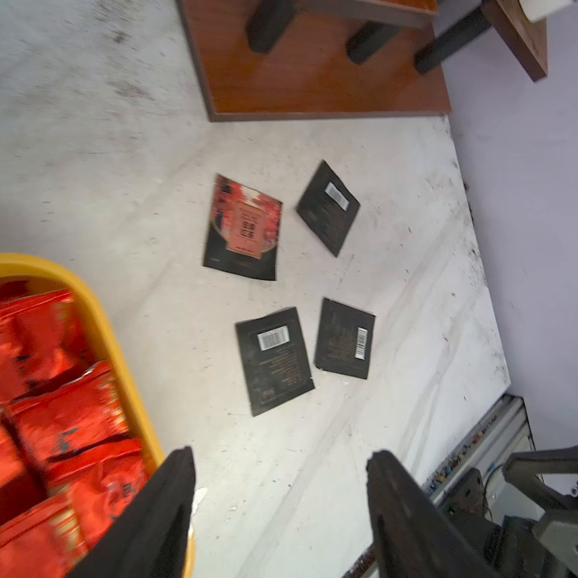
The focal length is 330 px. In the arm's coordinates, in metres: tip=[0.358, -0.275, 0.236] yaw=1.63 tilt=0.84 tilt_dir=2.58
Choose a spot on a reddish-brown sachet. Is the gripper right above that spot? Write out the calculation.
Reddish-brown sachet: at (38, 546)
Spot straight below the gripper: (145, 391)
Gap right in the picture ≈ -0.062 m
Gap up in the picture ≈ -0.069 m
Picture right, in the arm's axes = (cos(yaw), sin(yaw)) = (cos(1.63), sin(1.63)) = (-0.059, 0.998)
Picture up, in the arm's axes = (-sin(yaw), cos(yaw)) = (-0.998, -0.059)
Move = gap right × picture right + gap up × picture up = -0.062 × (-0.059, 0.998) + (-0.069) × (-0.998, -0.059) = (0.073, -0.058) m
New position = tip + move = (0.358, -0.275) + (0.073, -0.058) = (0.431, -0.333) m
Distance to move = √(0.073² + (-0.058)²) = 0.093 m
Lined up (within 0.02 m)? 0.093 ≥ 0.02, so no
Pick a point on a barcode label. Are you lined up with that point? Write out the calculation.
Barcode label: at (272, 338)
Spot straight below the gripper: (145, 391)
Gap right in the picture ≈ 0.121 m
Gap up in the picture ≈ 0.044 m
Picture right, in the arm's axes = (cos(yaw), sin(yaw)) = (cos(1.63), sin(1.63)) = (-0.059, 0.998)
Picture up, in the arm's axes = (-sin(yaw), cos(yaw)) = (-0.998, -0.059)
Move = gap right × picture right + gap up × picture up = 0.121 × (-0.059, 0.998) + 0.044 × (-0.998, -0.059) = (-0.051, 0.118) m
New position = tip + move = (0.358, -0.275) + (-0.051, 0.118) = (0.307, -0.157) m
Distance to move = √((-0.051)² + 0.118²) = 0.129 m
Lined up (within 0.02 m)? 0.129 ≥ 0.02, so no
